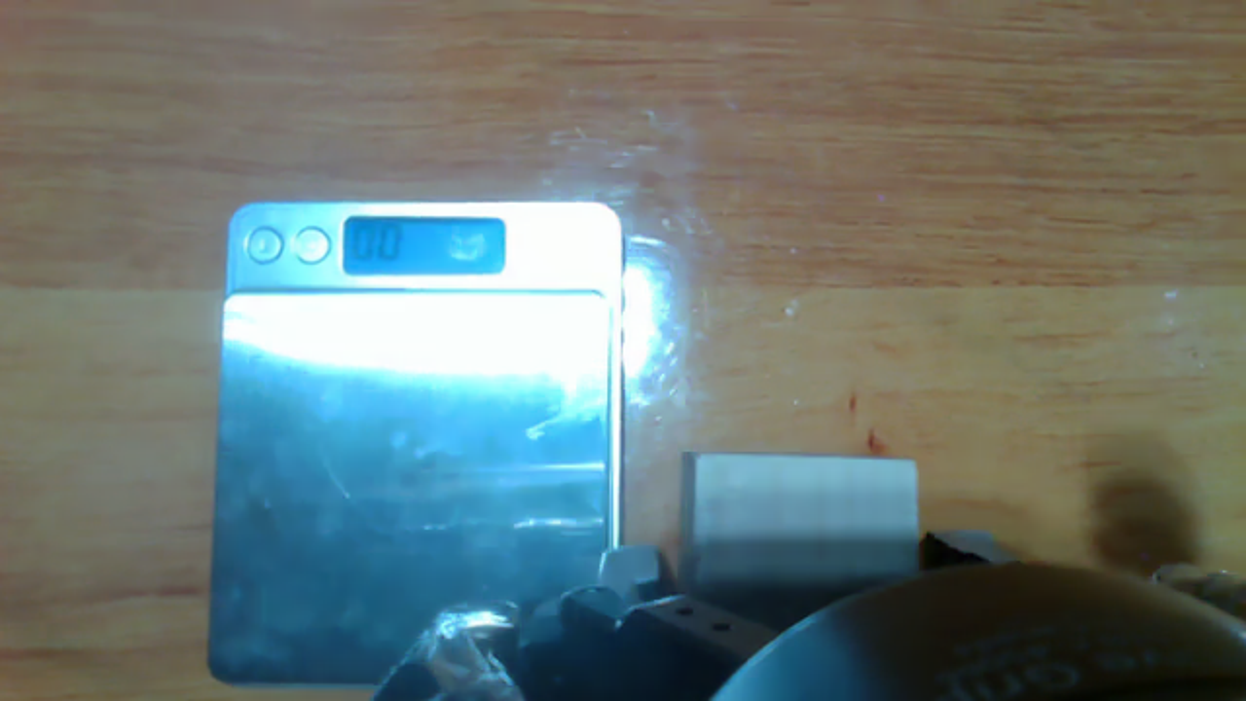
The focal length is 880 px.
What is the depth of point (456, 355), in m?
0.269
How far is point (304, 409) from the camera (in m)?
0.269
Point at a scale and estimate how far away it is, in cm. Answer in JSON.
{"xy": [421, 328], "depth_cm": 27.1}
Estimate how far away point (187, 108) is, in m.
0.288
